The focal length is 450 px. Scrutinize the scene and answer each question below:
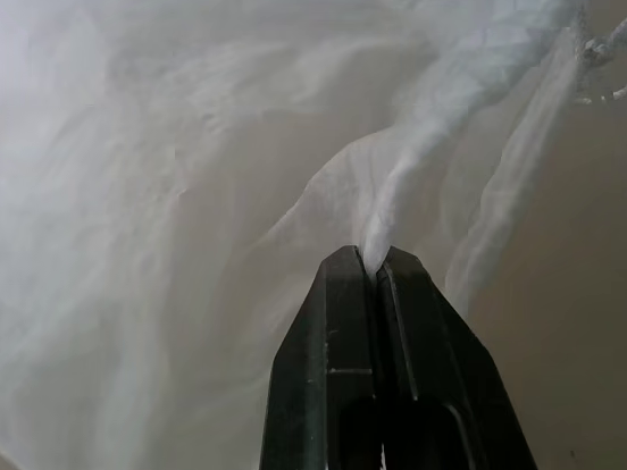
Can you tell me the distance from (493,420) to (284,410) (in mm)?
27

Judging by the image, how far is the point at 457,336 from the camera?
66 millimetres

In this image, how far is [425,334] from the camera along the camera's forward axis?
6.5cm

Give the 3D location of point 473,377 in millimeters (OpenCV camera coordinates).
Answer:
(22, 19, 60)

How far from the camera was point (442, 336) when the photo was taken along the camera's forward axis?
0.213ft

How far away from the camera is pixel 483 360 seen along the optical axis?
63mm

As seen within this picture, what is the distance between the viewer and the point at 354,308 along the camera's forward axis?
7.1 cm

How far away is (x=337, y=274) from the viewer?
78 mm

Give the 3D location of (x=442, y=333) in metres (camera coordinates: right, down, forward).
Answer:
(0.019, 0.014, 0.065)

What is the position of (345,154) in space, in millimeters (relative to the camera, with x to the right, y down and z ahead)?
(8, -20, 113)

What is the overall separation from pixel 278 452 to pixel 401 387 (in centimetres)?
1.8

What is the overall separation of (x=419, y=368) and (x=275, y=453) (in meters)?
0.02

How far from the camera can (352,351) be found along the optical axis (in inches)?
2.50

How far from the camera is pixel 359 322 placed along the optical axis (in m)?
0.07

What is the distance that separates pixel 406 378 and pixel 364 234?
0.113ft

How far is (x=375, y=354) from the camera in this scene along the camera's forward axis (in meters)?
0.07
